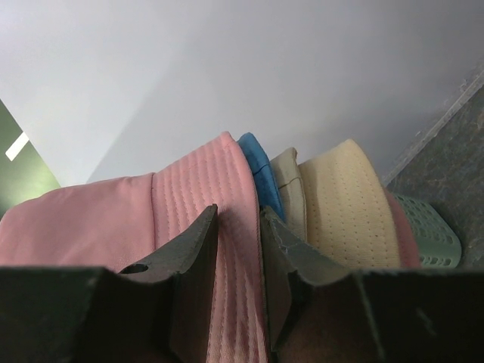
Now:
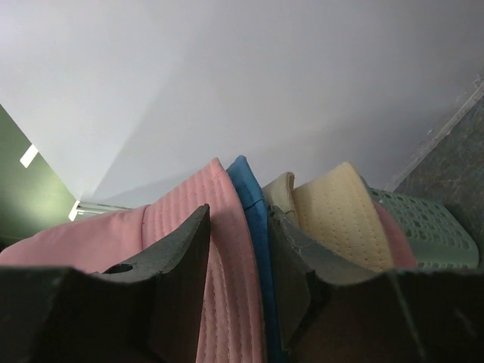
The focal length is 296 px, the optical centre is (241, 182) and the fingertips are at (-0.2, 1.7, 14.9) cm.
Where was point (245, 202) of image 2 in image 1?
[253, 168]
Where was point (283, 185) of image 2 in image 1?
[289, 157]
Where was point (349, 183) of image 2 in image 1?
[354, 160]
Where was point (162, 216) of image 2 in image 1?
[172, 182]
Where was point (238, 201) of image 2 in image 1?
[247, 168]
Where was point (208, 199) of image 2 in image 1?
[218, 167]
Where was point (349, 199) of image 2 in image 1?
[356, 176]
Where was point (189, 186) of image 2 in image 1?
[199, 155]
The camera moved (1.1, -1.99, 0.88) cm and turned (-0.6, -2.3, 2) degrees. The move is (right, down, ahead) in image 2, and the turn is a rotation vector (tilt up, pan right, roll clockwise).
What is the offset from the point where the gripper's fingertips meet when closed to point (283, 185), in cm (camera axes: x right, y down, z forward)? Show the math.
Same point in image 1: (289, 157)
Lens distortion: small
With the camera's turn undone = (289, 157) rotated by (0.6, 2.3, -2) degrees = (300, 152)
Shift in y = 152 − 185 = -33 px
Pixels from centre = 152 − 182 = -30 px
Depth = (focal length × move down − pixels from centre × move ahead) ÷ shift = (296 × (-1.99) − (-30) × 0.88) ÷ (-33) = (-589.04 − (-26.4)) ÷ (-33) = -562.64 ÷ (-33) = 17.0 cm
Right of the camera = (x − centre x) × depth ÷ focal length = (283 − 241) × 17.0 ÷ 296 = 2.4 cm
Down from the camera = (y − centre y) × depth ÷ focal length = (185 − 182) × 17.0 ÷ 296 = 0.2 cm
From the fingertips = (right, down, depth) − fingertips = (2.4, 0.2, 17.0) − (-0.2, 1.7, 14.9) = (2.6, -1.5, 2.1) cm
Between the fingers? no
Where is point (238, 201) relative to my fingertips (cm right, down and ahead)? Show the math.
Same point in image 1: (247, 168)
Lens distortion: small
With the camera's turn undone = (247, 168) rotated by (0.6, 2.3, -2) degrees = (258, 164)
Shift in y = 164 − 201 = -37 px
Pixels from centre = 164 − 182 = -18 px
Depth = (focal length × move down − pixels from centre × move ahead) ÷ shift = (296 × (-1.99) − (-18) × 0.88) ÷ (-37) = (-589.04 − (-15.84)) ÷ (-37) = -573.2 ÷ (-37) = 15.5 cm
Right of the camera = (x − centre x) × depth ÷ focal length = (238 − 241) × 15.5 ÷ 296 = -0.2 cm
Down from the camera = (y − centre y) × depth ÷ focal length = (201 − 182) × 15.5 ÷ 296 = 1.0 cm
From the fingertips = (right, down, depth) − fingertips = (-0.2, 1.0, 15.5) − (-0.2, 1.7, 14.9) = (0.0, -0.7, 0.6) cm
Between the fingers? maybe
